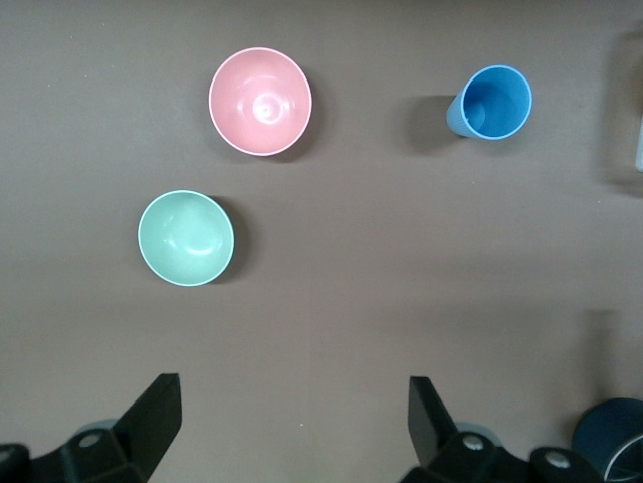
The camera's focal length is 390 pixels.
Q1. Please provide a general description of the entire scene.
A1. The photo looks down on a plain grey surface holding a pink bowl, a mint green bowl and a blue cup. Two black gripper fingers reach in from the bottom edge. A dark blue round object is partly visible in the lower right corner, and a pale item is barely visible at the right edge.

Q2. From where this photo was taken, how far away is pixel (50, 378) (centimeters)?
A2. Approximately 64.0 centimetres.

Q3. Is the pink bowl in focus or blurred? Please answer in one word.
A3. Focused

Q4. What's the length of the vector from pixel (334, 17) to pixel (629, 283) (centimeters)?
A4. The distance is about 59.0 centimetres.

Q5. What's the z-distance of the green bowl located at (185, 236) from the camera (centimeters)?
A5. The camera is 58.4 centimetres from the green bowl located at (185, 236).

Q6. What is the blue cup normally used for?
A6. Holding drinks

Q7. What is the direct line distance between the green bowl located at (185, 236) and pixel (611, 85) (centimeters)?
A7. I get 64.9 centimetres.

